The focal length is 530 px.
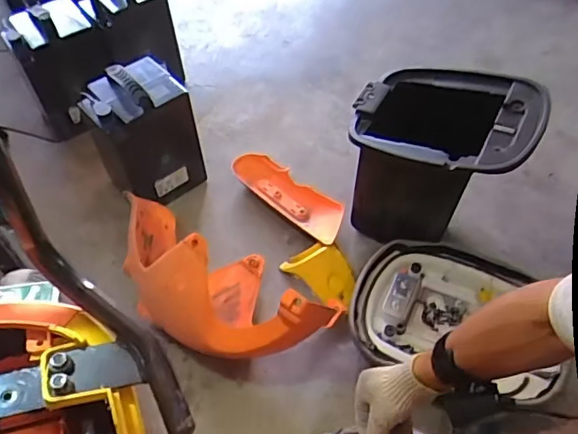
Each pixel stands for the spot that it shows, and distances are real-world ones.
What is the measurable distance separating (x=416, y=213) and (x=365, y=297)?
7.09 inches

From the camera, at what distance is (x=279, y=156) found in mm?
1277

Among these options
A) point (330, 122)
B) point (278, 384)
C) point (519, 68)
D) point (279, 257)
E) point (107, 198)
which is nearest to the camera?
point (278, 384)

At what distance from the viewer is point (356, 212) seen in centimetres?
108.5

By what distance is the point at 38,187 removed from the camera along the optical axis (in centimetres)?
128.0

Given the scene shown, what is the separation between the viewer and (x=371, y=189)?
3.201 feet

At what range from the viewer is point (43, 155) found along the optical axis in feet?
4.136

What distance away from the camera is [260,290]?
41.76 inches

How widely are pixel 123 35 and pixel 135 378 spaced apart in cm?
111.8

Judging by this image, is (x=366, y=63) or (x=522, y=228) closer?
(x=522, y=228)

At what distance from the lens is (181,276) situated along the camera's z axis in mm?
874

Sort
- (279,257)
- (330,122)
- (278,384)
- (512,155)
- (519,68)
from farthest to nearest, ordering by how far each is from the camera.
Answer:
(519,68) > (330,122) > (279,257) > (278,384) > (512,155)

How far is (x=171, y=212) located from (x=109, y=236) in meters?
0.205

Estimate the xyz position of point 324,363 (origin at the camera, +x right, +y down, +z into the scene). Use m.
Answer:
(0.064, 0.267, 0.965)

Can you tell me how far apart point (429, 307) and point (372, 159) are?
0.291m

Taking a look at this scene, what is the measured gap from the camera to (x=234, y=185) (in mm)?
1250

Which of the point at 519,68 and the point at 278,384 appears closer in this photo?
the point at 278,384

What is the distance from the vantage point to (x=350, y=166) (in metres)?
1.218

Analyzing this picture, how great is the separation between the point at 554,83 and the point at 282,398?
3.806ft

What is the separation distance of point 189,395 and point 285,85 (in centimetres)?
89.7

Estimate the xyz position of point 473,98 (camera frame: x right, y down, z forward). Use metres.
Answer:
(0.325, -0.209, 0.933)

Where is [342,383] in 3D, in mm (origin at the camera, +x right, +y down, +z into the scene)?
(94, 295, 938)
